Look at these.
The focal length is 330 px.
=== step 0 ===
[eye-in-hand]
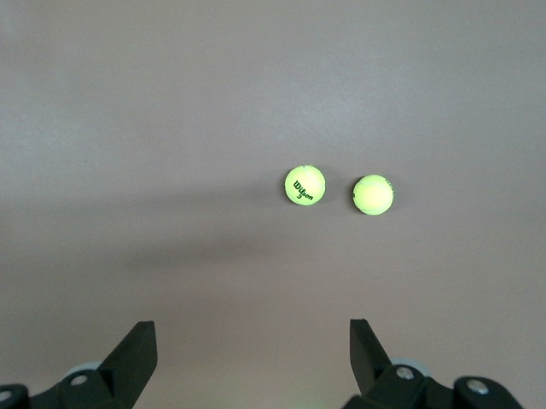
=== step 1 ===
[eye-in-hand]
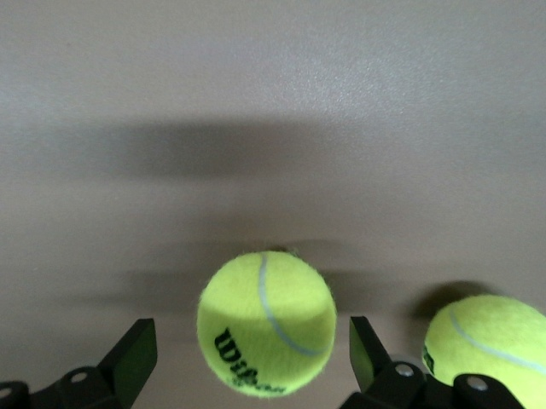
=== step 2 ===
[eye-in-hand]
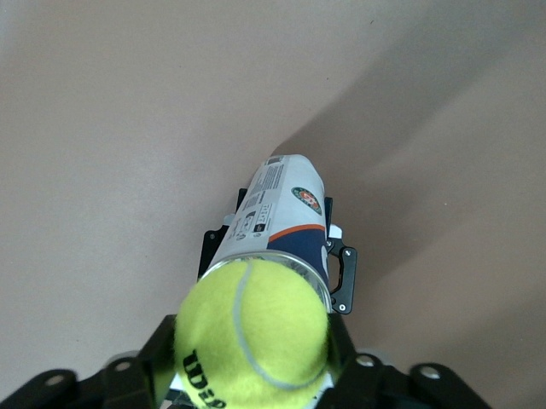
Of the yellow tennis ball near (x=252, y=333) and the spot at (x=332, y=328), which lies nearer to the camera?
I'd say the yellow tennis ball near (x=252, y=333).
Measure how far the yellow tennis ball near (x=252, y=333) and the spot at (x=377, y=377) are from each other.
Somewhere around 4.2 cm.
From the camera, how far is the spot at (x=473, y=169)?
Approximately 34.1 cm.
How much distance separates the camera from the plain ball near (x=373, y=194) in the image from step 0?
That's 53.5 cm.
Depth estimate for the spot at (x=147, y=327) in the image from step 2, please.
About 45.8 cm from the camera.
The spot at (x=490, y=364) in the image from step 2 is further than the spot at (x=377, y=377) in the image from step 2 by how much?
Close to 34.4 cm.
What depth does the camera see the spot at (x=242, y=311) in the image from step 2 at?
It's about 11.7 cm away.
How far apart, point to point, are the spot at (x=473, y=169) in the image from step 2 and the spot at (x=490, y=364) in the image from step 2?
It's about 28.9 cm.
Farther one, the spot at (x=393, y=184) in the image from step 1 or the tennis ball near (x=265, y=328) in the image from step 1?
The spot at (x=393, y=184) in the image from step 1 is more distant.
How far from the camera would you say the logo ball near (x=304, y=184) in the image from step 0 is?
Around 52.8 cm.
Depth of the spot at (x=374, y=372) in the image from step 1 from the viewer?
Estimated at 11.4 cm.
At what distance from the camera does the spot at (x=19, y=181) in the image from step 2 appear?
Roughly 37.9 cm.
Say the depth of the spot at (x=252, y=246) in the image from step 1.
About 18.4 cm from the camera.
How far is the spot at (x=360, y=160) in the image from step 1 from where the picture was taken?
It's roughly 17.0 cm from the lens.
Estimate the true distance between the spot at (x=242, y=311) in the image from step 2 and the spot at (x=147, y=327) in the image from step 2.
approx 40.3 cm
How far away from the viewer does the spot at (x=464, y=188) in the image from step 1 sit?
Looks like 17.1 cm.
